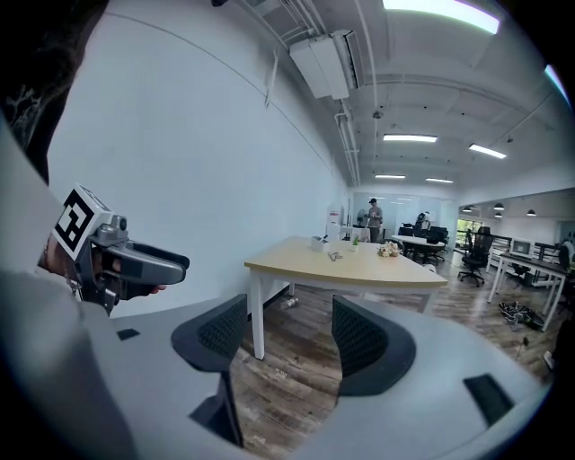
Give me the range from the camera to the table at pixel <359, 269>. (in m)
0.62

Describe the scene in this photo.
This is a wide-angle view of an open office or workshop space with white walls, a wood-look floor and exposed pipes on the ceiling. A pale wood-topped table with a few small items on it stands in the middle, with gripper jaws in the foreground and another handheld device with a black-and-white marker on the left. A person in a cap stands in the background, and there are desks and black office chairs to the right.

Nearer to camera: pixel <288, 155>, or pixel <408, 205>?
pixel <288, 155>

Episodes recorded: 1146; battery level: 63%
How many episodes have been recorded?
1146 episodes have been recorded.

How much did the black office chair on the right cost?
I can't tell the chair's price from a photo.

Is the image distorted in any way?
Yes, strong fisheye distortion with dark corners.

